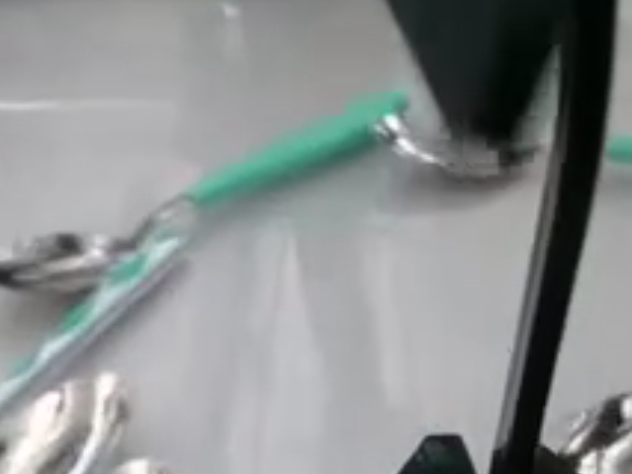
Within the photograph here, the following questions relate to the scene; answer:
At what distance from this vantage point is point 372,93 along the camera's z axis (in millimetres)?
453

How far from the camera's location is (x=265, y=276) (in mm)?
342

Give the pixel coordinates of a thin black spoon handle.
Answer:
(541,318)

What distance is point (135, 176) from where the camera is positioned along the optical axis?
0.405 meters

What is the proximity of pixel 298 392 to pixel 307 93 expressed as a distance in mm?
202

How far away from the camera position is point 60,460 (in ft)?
0.820

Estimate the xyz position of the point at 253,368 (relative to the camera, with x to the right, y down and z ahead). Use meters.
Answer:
(-0.019, 0.042, 0.301)

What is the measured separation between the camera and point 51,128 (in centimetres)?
44.5

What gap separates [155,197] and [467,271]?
13.1 centimetres

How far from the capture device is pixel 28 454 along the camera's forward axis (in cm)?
25.2

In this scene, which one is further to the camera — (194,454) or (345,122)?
(345,122)

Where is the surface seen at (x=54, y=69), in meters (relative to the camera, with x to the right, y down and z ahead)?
(-0.129, -0.082, 0.496)

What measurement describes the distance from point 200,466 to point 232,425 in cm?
1.8

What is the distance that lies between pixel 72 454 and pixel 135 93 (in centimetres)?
25.1

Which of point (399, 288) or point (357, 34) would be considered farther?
point (357, 34)

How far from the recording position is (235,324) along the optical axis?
1.051ft

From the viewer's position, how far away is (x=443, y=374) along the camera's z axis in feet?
0.963

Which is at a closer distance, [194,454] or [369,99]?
[194,454]
